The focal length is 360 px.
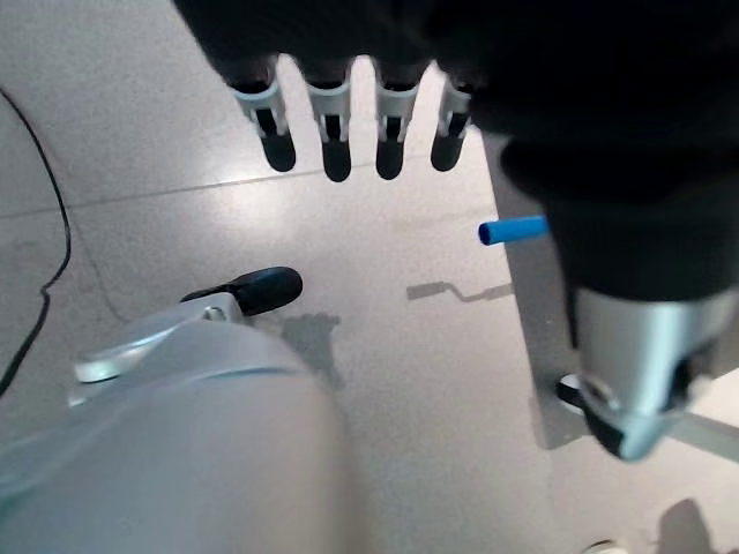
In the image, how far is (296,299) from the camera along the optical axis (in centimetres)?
63.1

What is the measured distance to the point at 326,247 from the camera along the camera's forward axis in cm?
65.0

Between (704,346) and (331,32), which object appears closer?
(331,32)

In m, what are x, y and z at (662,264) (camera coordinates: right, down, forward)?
(0.070, -0.008, 0.087)

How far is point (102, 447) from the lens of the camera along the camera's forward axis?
14.7 centimetres

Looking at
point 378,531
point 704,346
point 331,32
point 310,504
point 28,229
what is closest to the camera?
point 331,32

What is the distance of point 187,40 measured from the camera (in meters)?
0.585

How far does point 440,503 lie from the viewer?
2.324 ft

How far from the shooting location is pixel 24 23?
52.2cm

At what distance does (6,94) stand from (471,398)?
926 mm

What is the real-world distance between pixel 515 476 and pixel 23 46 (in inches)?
45.11

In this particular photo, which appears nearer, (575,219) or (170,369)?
(575,219)

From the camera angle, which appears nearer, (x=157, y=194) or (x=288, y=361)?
(x=288, y=361)

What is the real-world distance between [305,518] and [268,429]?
41 millimetres

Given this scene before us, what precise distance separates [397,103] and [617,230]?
0.115 meters

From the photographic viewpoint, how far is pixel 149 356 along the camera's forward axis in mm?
226

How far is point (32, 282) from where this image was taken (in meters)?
0.525

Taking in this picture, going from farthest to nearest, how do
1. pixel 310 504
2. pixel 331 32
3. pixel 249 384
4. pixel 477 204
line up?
pixel 477 204, pixel 249 384, pixel 310 504, pixel 331 32

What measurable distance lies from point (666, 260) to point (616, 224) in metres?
0.016

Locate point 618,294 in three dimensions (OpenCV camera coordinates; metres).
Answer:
(0.067, 0.000, 0.099)

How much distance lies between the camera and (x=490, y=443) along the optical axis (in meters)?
0.750

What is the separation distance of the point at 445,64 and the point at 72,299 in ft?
2.179

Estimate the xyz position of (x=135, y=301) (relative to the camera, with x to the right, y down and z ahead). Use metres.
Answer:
(-0.374, 0.008, 0.564)
